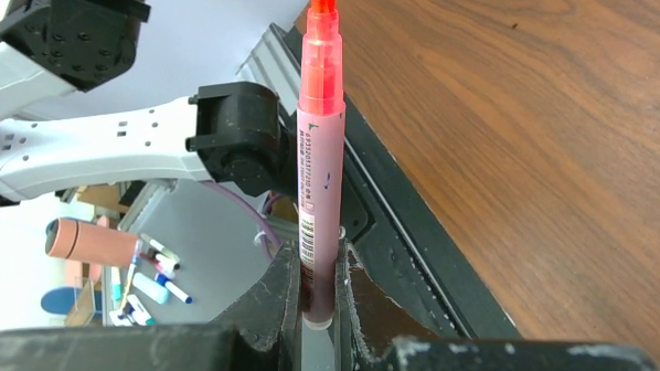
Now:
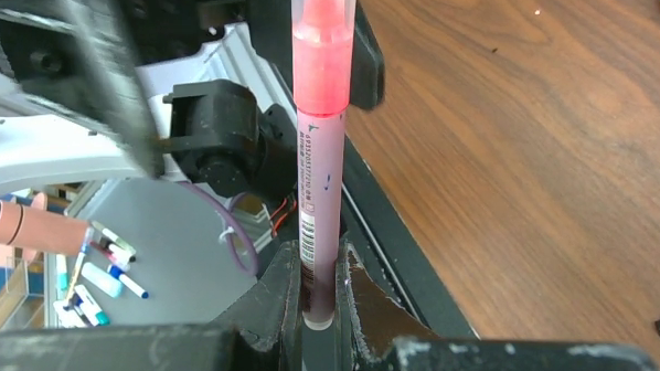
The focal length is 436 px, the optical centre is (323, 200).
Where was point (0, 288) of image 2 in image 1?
[71, 307]
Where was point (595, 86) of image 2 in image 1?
[623, 49]
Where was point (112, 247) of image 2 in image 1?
[158, 257]
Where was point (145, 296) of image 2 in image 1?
[188, 301]
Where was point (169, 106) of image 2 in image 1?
[194, 107]
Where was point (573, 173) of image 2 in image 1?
[604, 142]
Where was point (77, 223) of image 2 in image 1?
[128, 236]
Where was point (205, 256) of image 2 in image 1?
[243, 259]
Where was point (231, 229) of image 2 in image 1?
[263, 232]
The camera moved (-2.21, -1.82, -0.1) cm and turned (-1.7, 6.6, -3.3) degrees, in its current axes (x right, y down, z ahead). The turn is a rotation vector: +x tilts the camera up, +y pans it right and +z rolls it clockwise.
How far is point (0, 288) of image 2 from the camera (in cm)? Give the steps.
Same point in image 1: (71, 307)
Lens distortion: small
With the camera's turn undone = (71, 307) rotated by (1.7, -6.6, 3.3) degrees = (-5, 284)
Disparity in x = -5 - 0 = -5 px, too small to triangulate
Estimated depth ≈ 206.5 cm
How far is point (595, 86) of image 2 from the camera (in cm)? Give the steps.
Same point in image 1: (623, 49)
Lens distortion: small
With the camera's turn undone = (623, 49) rotated by (1.7, -6.6, 3.3) degrees = (564, 61)
Disparity in x = 564 - 595 = -31 px
Pixels from centre = 564 - 323 = 241 px
Depth = (focal length × move right - pixels from centre × move ahead) / disparity = (436 × (-2.21) - 241 × (-0.1)) / (-31) = (-963.56 - (-24.1)) / (-31) = -939.46 / (-31) = 30.3 cm
